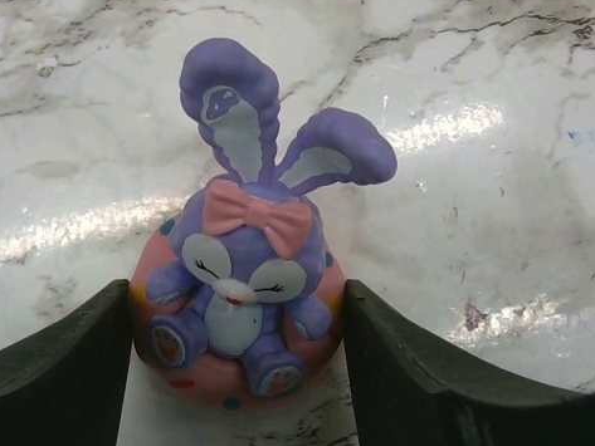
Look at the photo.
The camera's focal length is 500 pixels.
Can you tell how far the spot at pixel (x=593, y=338) is from the camera? (in centimetres) Answer: approximately 15.8cm
How far into the scene is the spot at pixel (x=583, y=260), counting from the camera? (in centimetres) Answer: approximately 15.9cm
Depth-wise, which is further back, the spot at pixel (x=209, y=63) or the spot at pixel (x=537, y=245)? Answer: the spot at pixel (x=537, y=245)
